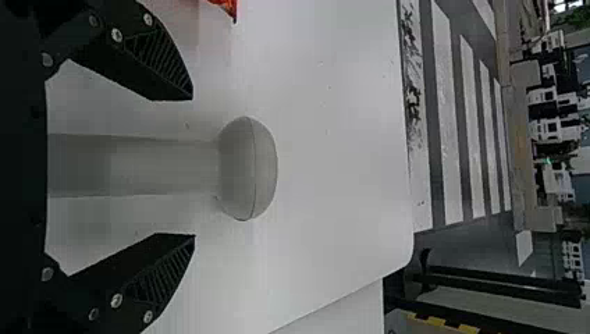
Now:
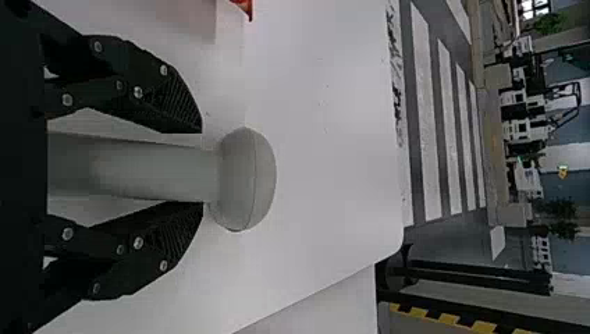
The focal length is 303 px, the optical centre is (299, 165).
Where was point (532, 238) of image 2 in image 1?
[562, 244]
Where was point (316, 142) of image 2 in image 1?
[315, 150]
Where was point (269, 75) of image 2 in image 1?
[261, 79]
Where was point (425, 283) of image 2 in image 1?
[444, 290]
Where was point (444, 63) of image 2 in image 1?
[467, 61]
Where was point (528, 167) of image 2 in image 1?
[558, 169]
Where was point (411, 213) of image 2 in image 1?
[430, 217]
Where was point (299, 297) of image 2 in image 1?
[293, 318]
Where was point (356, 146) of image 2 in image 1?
[362, 153]
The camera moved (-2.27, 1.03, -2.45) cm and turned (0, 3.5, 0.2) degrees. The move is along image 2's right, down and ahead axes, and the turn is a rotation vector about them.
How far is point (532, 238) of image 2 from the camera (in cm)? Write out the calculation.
Match in image 1: (562, 244)
Lens distortion: small
With the camera's turn undone = (562, 244) rotated by (0, -3.5, -0.2) degrees = (531, 239)
Shift in x = 531 − 532 = -1 px, too small to triangulate
Depth ≈ 1155.3 cm
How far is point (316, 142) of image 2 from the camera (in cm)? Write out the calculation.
Match in image 1: (315, 150)
Lens distortion: small
With the camera's turn undone = (315, 150) rotated by (0, -3.5, -0.2) degrees = (296, 150)
Shift in x = 296 − 316 = -20 px
Pixels from centre = 296 − 299 = -3 px
Depth = (focal length × move right − pixels from centre × move ahead) ÷ shift = (303 × (-2.27) − (-3) × (-2.45)) ÷ (-20) = (-687.81 − 7.35) ÷ (-20) = -695.16 ÷ (-20) = 34.8 cm
